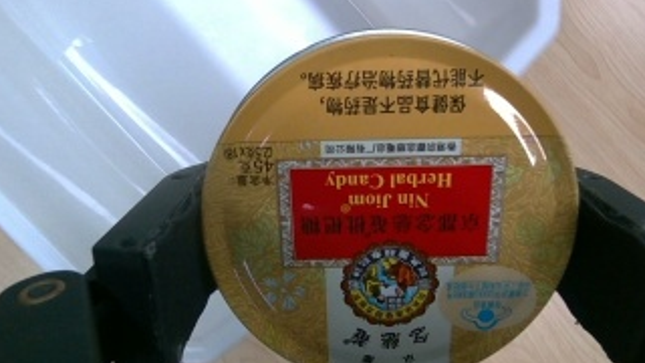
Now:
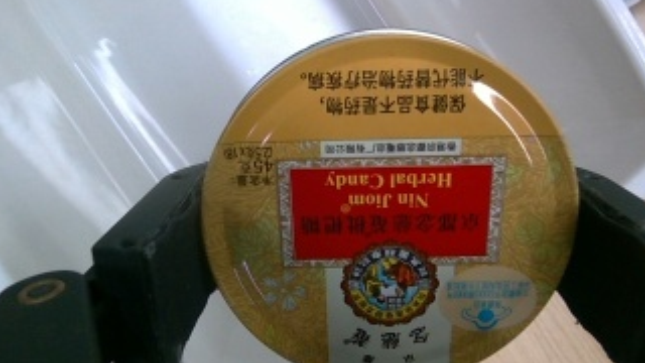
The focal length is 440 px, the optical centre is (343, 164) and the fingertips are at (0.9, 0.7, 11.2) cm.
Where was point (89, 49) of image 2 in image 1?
[67, 45]
